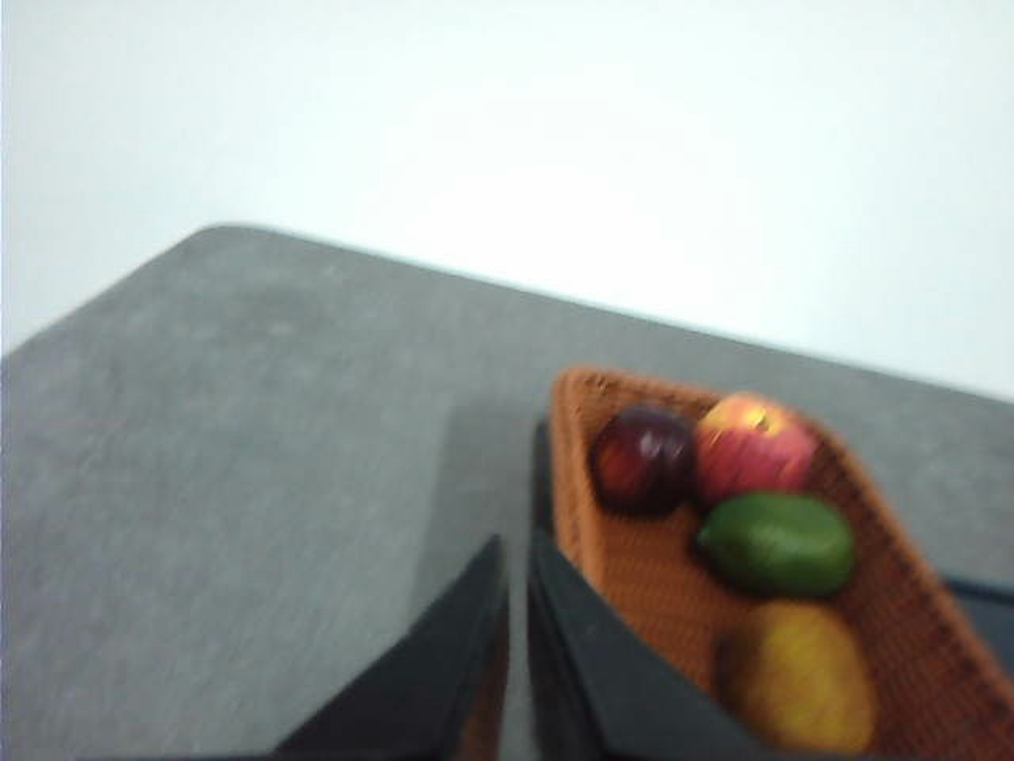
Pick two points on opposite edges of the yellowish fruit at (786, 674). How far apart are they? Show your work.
True size ≈ 5.8 cm
Edge pixels: (724, 671), (869, 679)
Size in pixels = √((869 − 724)² + (679 − 671)²) = 145 px
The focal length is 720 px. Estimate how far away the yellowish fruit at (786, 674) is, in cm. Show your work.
Depth = focal length × true size ÷ size in pixels = 720 × 5.8 ÷ 145 = 28.8 cm
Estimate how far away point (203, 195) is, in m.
0.706
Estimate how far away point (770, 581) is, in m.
0.374
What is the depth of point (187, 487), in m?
0.377
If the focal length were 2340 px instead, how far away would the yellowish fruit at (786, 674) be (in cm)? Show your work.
Depth = focal length × true size ÷ size in pixels = 2340 × 5.8 ÷ 145 = 93.6 cm
